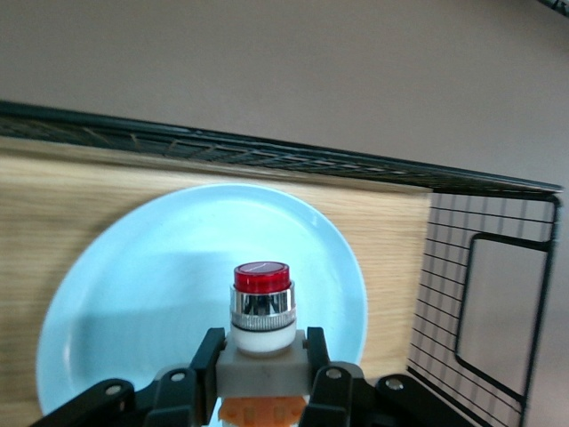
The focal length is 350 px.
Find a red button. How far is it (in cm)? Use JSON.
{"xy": [263, 276], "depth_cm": 14.0}
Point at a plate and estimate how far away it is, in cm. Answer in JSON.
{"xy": [133, 310], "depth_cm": 22.8}
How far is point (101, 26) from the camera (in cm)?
30.3
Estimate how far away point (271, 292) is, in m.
0.139
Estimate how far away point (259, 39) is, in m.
0.360
